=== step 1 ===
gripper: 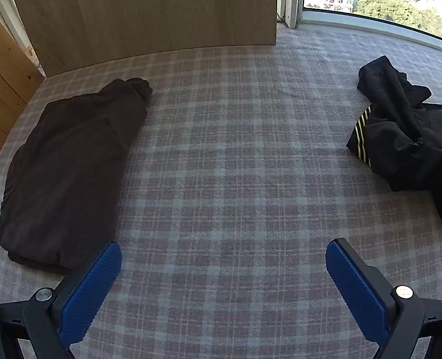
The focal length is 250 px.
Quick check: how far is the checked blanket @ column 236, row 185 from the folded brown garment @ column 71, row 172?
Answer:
Approx. 202 mm
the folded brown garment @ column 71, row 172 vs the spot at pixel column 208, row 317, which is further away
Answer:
The folded brown garment @ column 71, row 172
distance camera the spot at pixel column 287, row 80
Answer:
Approx. 370 mm
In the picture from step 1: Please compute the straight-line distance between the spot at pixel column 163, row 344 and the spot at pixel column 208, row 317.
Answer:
Approx. 58 mm
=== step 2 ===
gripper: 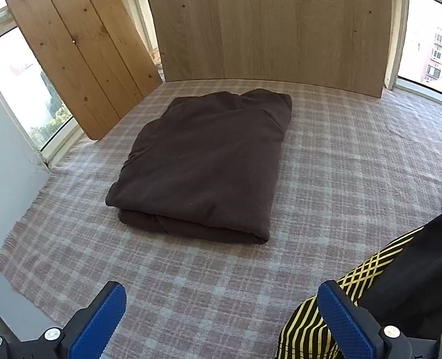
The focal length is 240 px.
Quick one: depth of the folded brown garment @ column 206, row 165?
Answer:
Approx. 281 mm
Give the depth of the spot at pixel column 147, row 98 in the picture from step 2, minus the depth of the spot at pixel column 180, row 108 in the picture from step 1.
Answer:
189 mm
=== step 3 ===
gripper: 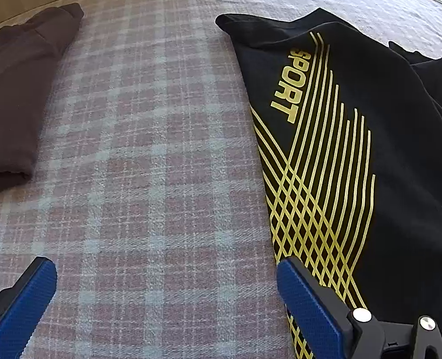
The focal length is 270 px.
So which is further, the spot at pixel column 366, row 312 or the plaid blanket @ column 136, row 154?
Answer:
The plaid blanket @ column 136, row 154
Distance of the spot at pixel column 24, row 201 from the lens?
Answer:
Approx. 188 mm
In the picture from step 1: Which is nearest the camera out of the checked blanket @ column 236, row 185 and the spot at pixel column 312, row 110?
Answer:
The checked blanket @ column 236, row 185
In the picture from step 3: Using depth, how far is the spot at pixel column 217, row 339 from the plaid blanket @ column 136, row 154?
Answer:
Approx. 153 mm
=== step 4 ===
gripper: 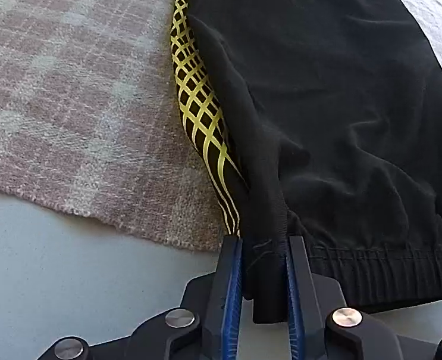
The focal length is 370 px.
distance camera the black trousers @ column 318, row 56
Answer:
Approx. 243 mm
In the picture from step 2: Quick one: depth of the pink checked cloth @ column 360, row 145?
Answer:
Approx. 340 mm
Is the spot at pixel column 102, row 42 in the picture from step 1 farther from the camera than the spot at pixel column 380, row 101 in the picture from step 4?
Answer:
Yes
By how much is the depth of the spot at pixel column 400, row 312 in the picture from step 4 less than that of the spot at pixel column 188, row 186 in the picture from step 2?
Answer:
78 mm
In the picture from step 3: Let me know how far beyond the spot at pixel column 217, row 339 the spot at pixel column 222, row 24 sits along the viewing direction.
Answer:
Approx. 129 mm
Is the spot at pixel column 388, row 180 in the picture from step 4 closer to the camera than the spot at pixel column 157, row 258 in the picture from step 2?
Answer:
Yes
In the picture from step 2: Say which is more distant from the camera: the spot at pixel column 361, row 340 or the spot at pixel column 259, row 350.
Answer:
The spot at pixel column 259, row 350
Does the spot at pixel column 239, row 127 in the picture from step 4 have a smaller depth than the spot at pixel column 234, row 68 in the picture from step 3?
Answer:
Yes
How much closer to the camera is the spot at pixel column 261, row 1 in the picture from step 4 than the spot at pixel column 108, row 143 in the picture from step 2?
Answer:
184 mm
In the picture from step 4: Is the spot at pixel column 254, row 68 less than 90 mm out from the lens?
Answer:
No
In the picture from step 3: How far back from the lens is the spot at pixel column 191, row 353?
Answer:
Approx. 149 mm
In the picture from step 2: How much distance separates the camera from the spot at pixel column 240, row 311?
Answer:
Approx. 205 mm
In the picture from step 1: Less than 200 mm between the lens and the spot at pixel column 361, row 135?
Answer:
No
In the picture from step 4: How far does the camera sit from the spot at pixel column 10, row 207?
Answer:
Approx. 141 mm
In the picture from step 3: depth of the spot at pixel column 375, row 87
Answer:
Approx. 238 mm
